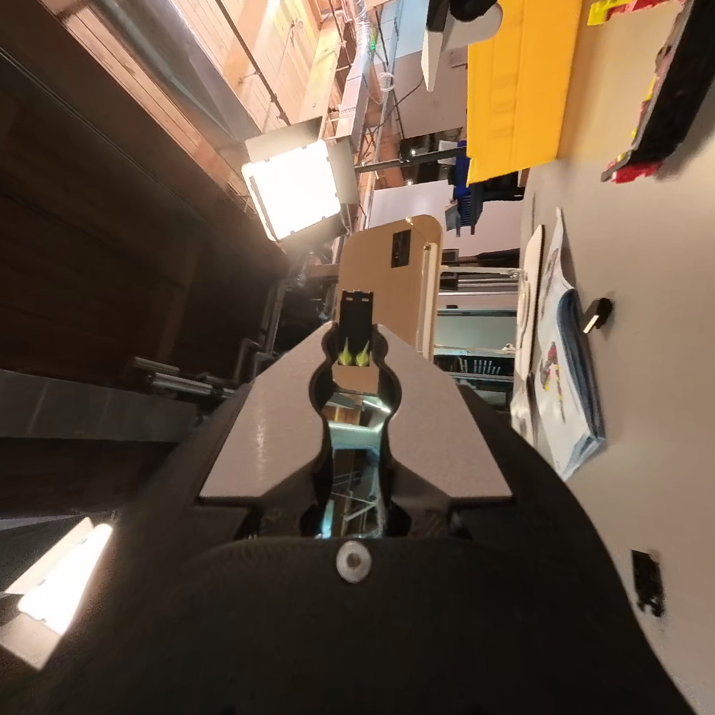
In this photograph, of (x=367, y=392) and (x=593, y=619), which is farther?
(x=367, y=392)

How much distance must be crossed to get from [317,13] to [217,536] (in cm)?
735.8

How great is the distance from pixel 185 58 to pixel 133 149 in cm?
68.1

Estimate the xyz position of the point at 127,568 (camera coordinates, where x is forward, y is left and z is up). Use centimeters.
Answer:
(5.2, 4.0, -3.7)

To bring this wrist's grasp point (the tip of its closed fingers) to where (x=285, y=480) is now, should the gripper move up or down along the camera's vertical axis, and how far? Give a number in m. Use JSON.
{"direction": "down", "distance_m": 0.042}

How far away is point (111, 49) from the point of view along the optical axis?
2.256 metres

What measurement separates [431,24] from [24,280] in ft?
8.980

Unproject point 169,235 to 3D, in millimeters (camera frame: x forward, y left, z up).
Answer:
(2712, 1702, 1099)

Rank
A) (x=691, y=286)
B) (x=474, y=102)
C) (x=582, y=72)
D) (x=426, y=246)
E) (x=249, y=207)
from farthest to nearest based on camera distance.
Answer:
(x=249, y=207)
(x=426, y=246)
(x=474, y=102)
(x=582, y=72)
(x=691, y=286)

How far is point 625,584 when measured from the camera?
0.476 feet

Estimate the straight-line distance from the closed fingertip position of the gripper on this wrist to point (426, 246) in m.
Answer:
0.429

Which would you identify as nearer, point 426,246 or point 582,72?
point 582,72

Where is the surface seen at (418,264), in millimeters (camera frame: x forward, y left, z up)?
(554, -113, 172)

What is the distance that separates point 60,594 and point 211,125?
2.799m

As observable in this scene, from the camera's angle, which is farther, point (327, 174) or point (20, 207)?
point (20, 207)

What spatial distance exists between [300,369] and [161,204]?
3.290m

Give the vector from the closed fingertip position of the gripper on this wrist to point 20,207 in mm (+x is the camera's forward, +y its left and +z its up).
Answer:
(1704, 2085, 912)

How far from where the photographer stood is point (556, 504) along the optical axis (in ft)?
0.206

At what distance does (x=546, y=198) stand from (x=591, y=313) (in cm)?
30.7

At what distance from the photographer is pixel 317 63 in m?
4.742

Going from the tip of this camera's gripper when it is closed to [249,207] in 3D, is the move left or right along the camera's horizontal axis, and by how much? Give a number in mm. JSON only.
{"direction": "left", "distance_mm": 1230}

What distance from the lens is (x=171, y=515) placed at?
60mm

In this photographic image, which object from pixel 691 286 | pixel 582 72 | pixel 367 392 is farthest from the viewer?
pixel 367 392

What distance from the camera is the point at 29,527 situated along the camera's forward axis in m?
1.481

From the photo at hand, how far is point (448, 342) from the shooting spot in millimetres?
4903

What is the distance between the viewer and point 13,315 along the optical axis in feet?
6.125

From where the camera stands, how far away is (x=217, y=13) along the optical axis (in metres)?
3.129
